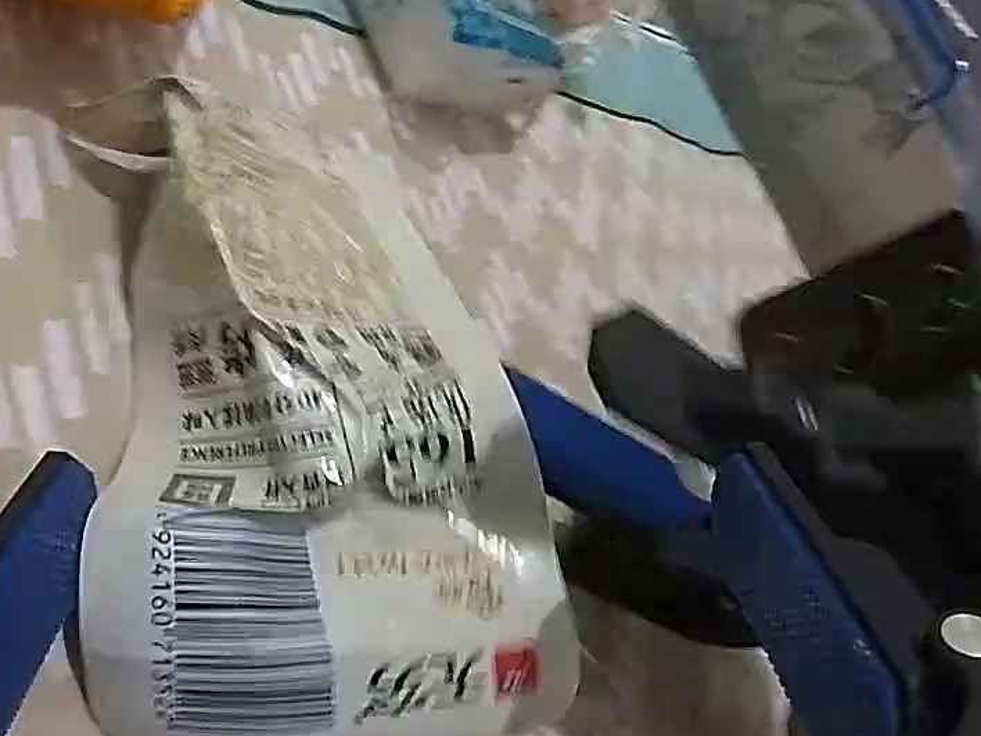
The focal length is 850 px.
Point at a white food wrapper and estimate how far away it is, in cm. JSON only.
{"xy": [320, 570], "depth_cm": 11.2}
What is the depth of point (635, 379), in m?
0.117
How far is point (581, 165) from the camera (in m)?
0.319
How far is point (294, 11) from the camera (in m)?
0.223
